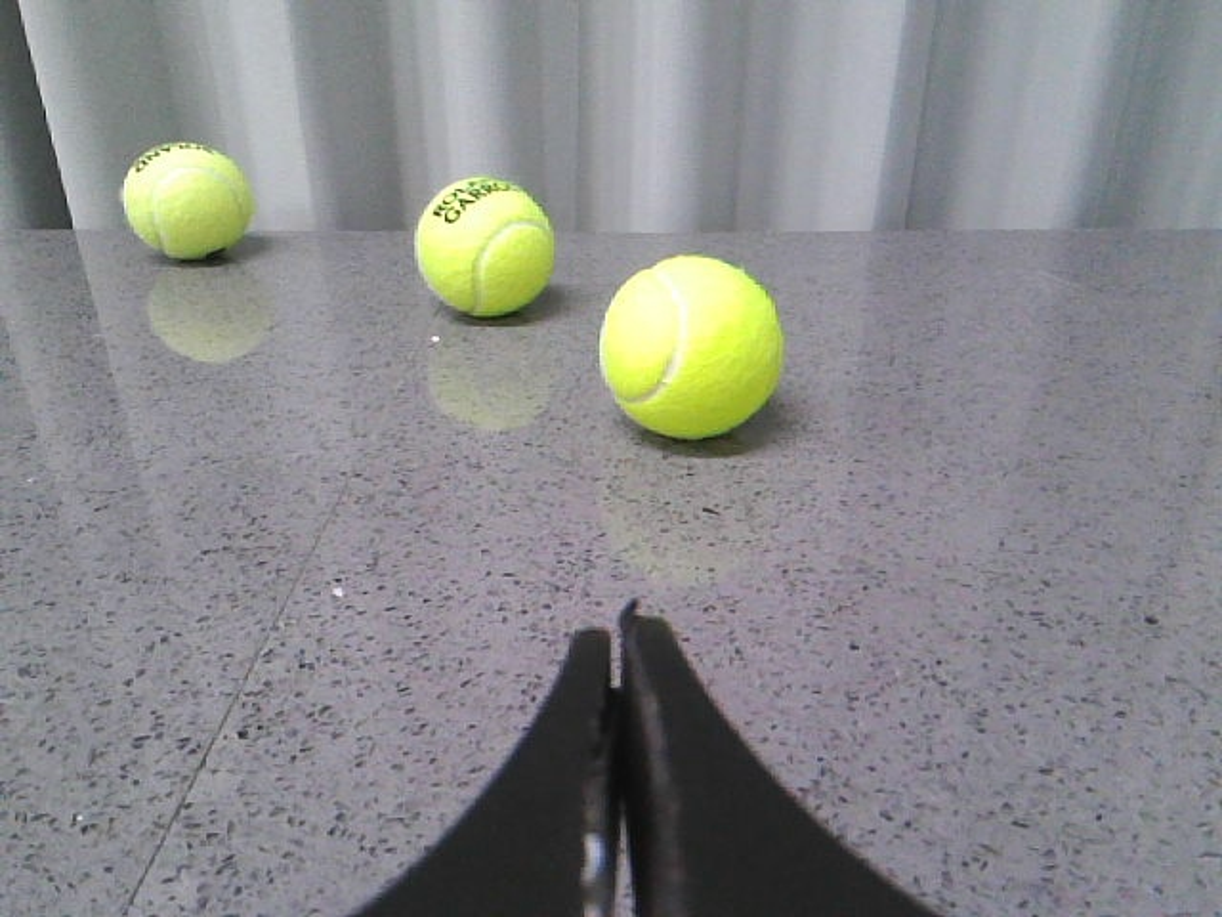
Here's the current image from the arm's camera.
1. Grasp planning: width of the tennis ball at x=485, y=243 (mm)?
The width of the tennis ball at x=485, y=243 is 67 millimeters.
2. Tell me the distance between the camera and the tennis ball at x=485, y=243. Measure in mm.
From where the picture was taken, the tennis ball at x=485, y=243 is about 443 millimeters away.
